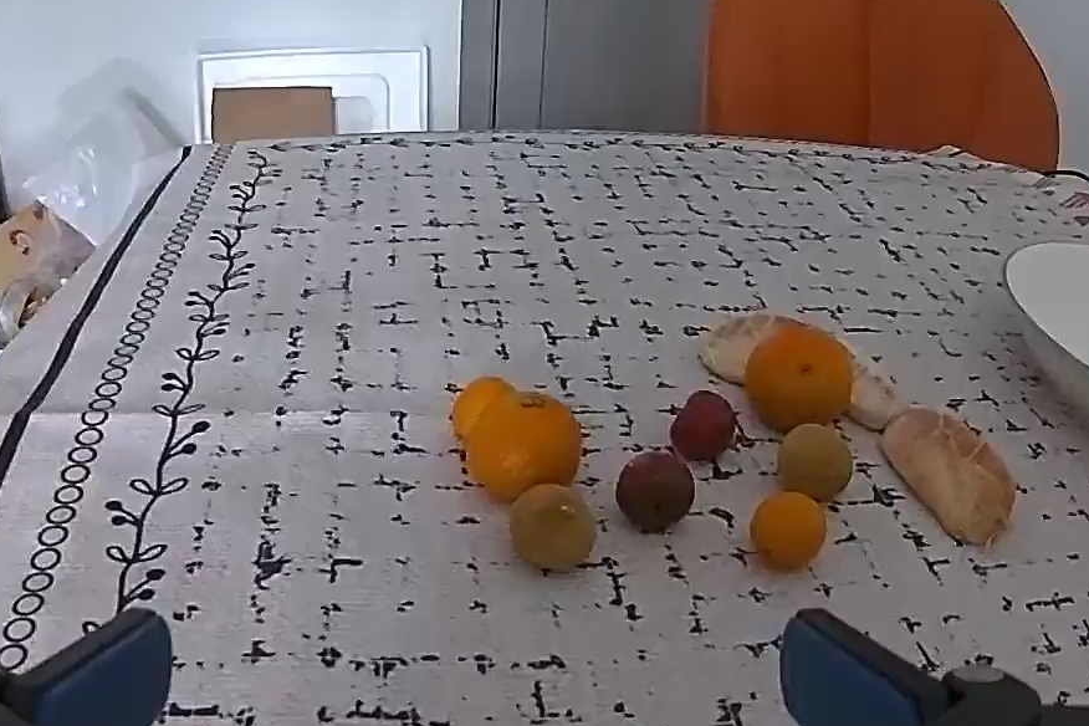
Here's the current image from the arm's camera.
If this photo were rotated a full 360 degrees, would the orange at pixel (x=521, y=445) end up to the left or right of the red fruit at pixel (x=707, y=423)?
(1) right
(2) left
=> 2
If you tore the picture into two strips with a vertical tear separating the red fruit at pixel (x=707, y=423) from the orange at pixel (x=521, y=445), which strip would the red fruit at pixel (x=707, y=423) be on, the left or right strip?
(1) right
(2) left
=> 1
